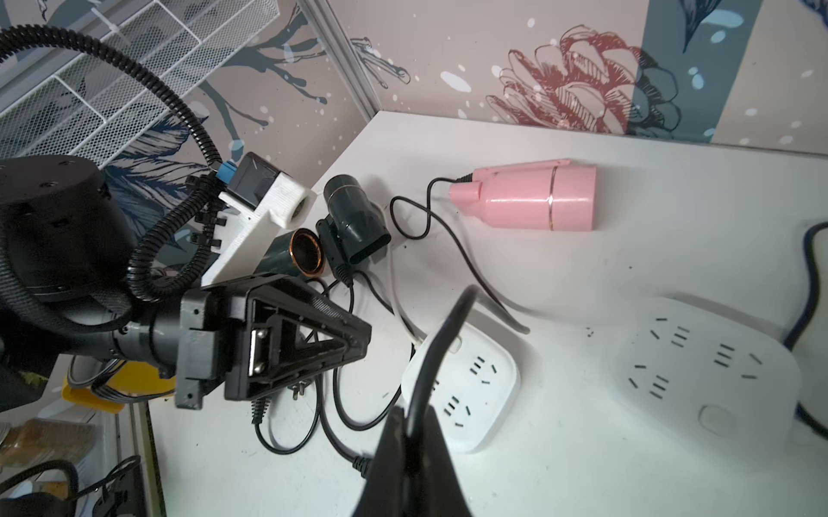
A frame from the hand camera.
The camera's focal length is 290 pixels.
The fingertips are 21.6 cm off the table.
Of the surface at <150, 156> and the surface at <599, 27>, the surface at <150, 156> is higher.
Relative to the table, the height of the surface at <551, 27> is 11.1 cm.
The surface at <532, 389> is 0.0 cm above the table.
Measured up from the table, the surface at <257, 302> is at 20.5 cm.
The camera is 31.4 cm above the table.
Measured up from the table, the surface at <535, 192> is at 6.1 cm.
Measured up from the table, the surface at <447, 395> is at 2.8 cm.
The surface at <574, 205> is 5.5 cm above the table.
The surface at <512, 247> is 0.0 cm above the table.
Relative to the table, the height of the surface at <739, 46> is 7.7 cm.
